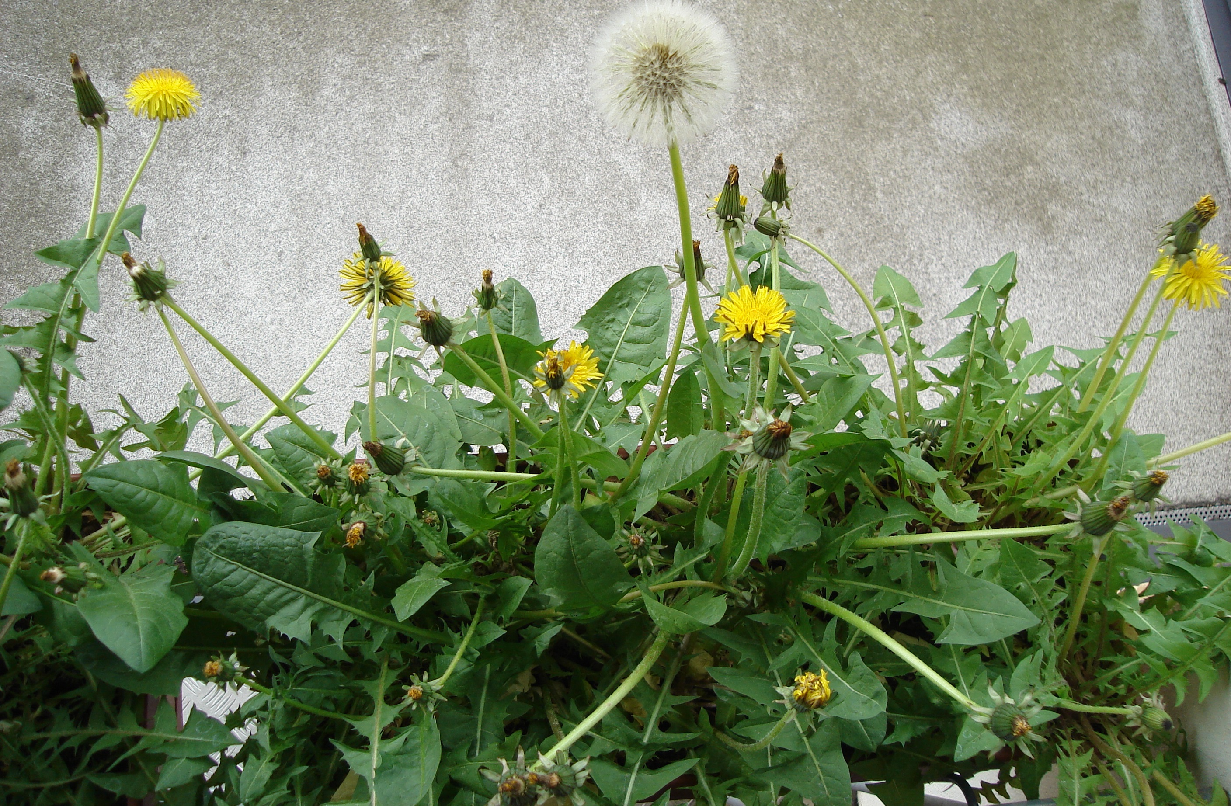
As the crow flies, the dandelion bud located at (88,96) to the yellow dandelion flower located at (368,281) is 16.3 centimetres.
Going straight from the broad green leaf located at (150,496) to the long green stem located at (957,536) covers 33.7 centimetres.
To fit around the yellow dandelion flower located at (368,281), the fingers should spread 3.4 centimetres.
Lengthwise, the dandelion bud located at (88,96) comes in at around 3.7 centimetres.
